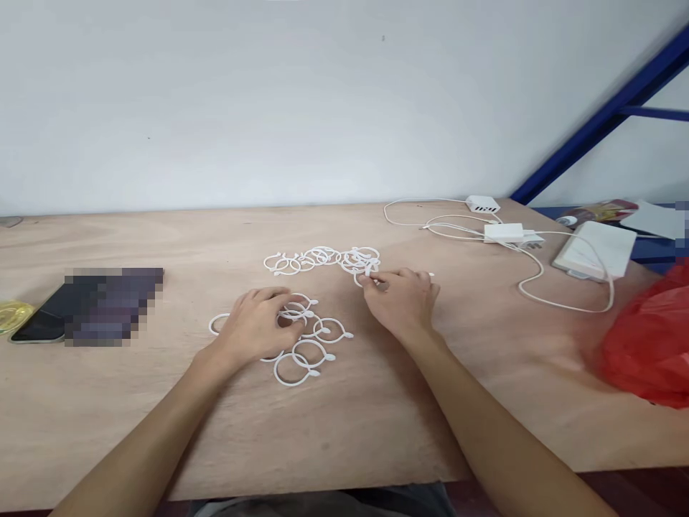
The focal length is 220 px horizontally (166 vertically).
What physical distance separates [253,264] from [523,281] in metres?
0.469

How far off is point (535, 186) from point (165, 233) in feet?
3.086

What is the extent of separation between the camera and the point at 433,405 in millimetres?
279

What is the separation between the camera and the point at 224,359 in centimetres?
19.7

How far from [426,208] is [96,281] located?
2.462 ft

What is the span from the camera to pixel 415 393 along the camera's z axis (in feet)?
0.926

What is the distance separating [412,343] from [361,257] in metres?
0.214

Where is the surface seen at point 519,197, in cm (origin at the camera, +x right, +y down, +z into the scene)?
(45.7, -22.2, 76.2)

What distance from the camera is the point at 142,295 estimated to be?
304 millimetres

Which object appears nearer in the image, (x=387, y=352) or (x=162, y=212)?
(x=387, y=352)

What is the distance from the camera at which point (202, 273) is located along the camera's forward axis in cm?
35.0

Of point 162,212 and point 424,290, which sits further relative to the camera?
point 162,212

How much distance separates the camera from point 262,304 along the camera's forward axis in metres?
0.252

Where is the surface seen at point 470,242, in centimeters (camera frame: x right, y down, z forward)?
(24.8, -4.4, 55.3)

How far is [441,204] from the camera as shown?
2.218 ft

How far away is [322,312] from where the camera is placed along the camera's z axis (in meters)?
0.340

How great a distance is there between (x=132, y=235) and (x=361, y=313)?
1.677ft

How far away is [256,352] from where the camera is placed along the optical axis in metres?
0.215

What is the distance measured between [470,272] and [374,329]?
24.3 centimetres

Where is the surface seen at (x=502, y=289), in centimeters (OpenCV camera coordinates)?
(24.6, 6.7, 45.3)
